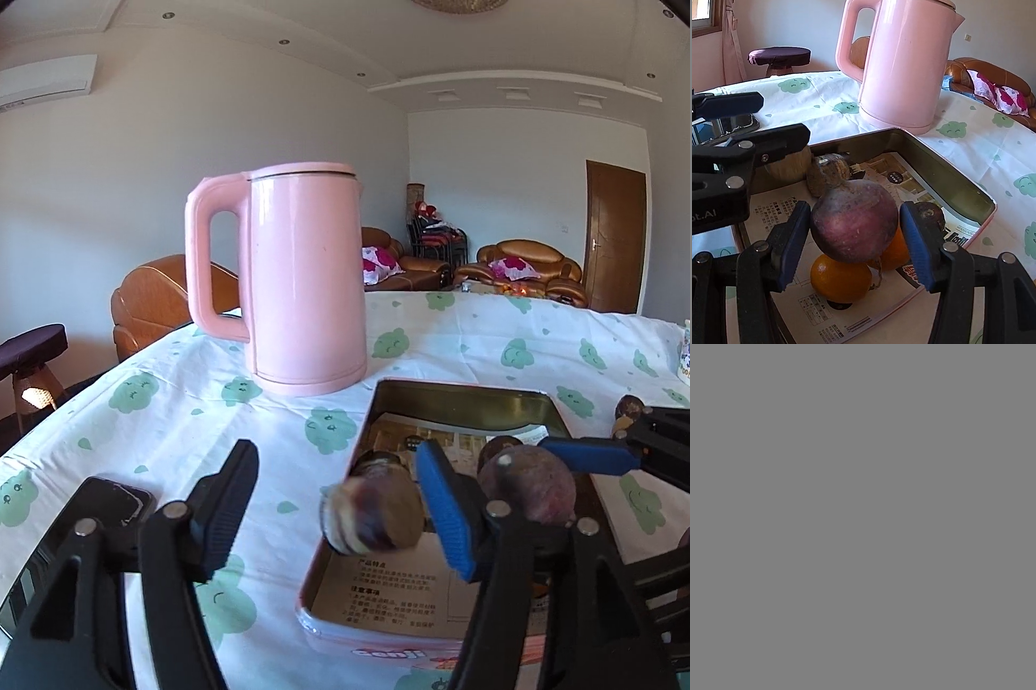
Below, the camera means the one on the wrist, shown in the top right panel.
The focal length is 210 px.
Prompt: What's the grasp width for the round purple root at (855, 220), in m?
Response: 0.044 m.

